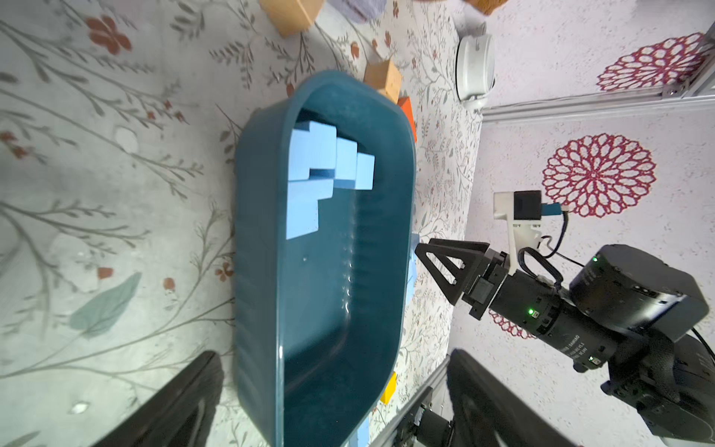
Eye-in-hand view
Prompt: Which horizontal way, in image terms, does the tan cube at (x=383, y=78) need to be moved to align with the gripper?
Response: left

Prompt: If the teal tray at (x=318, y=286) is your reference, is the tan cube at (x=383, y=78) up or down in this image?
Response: up

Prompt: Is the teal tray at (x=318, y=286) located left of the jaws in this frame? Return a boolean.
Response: True

